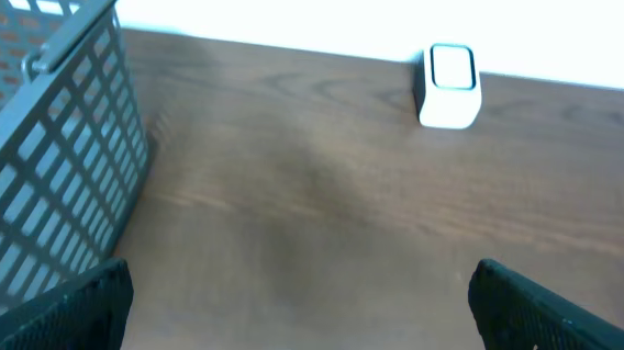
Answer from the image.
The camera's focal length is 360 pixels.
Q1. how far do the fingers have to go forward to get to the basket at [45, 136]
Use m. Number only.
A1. 0.162

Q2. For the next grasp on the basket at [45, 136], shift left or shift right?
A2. left

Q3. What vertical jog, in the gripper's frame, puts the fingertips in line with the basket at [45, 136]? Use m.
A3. 0.029 down

